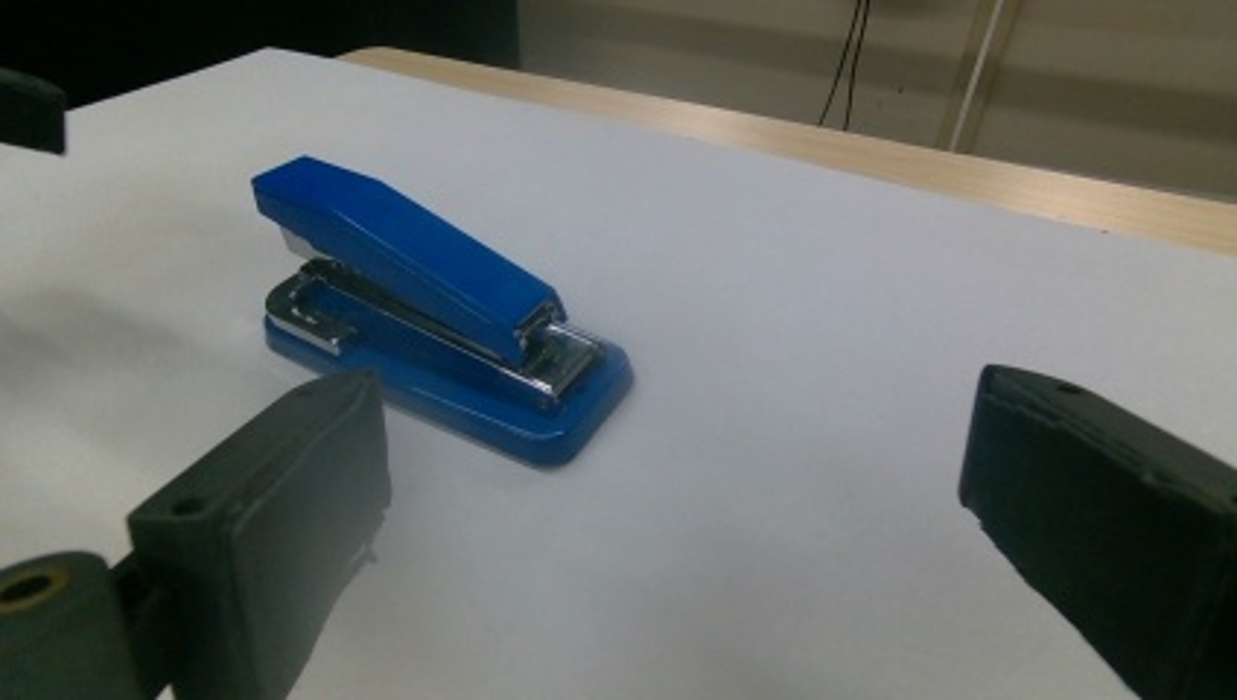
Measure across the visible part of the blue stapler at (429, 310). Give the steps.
Real span: about 5.7 cm
Opposite edges: (390, 399), (464, 233)
Span in pixels = sqrt((464 - 390)^2 + (399 - 233)^2) = 182 px
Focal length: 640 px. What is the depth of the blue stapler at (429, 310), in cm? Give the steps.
Depth = focal length * real span / span in pixels = 640 * 5.7 / 182 = 20.0 cm
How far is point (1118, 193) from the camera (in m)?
0.34
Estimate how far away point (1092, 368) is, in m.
0.21
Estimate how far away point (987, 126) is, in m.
1.24
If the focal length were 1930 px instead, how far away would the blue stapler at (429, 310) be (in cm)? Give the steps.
Depth = focal length * real span / span in pixels = 1930 * 5.7 / 182 = 60.4 cm
